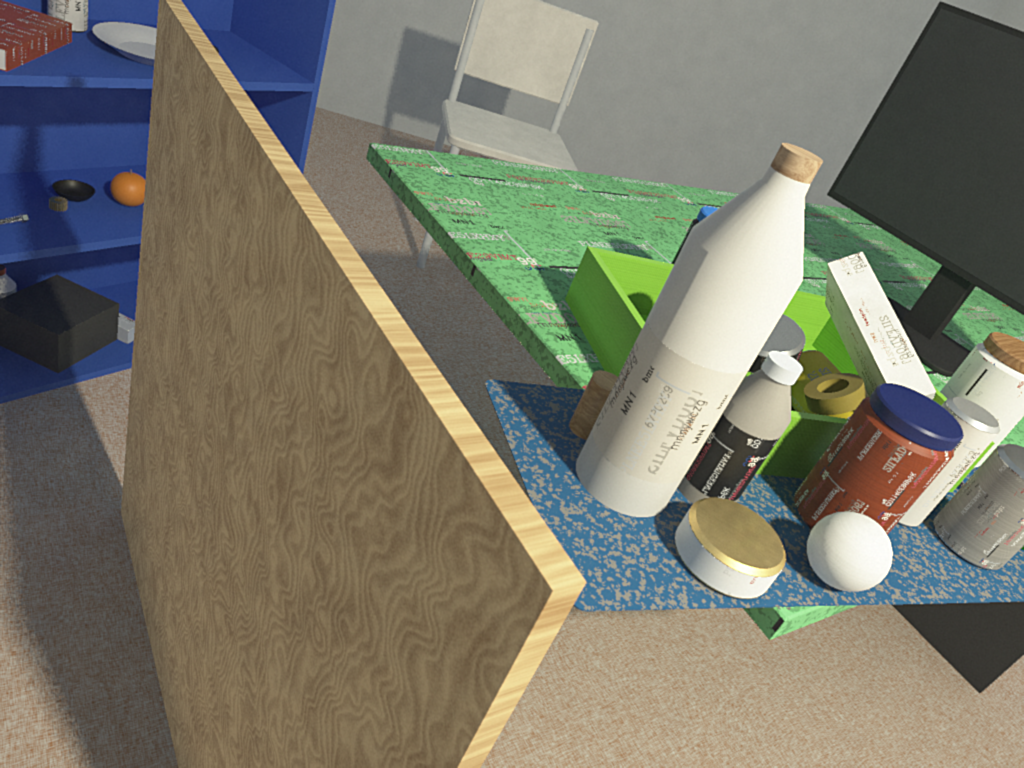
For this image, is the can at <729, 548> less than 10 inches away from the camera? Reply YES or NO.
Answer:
NO
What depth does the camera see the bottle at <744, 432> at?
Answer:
Its depth is about 25.5 inches.
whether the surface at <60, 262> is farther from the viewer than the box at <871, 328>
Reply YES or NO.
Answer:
YES
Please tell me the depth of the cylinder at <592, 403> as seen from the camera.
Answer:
27.6 inches or so.
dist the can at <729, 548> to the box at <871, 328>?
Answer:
~13.6 inches
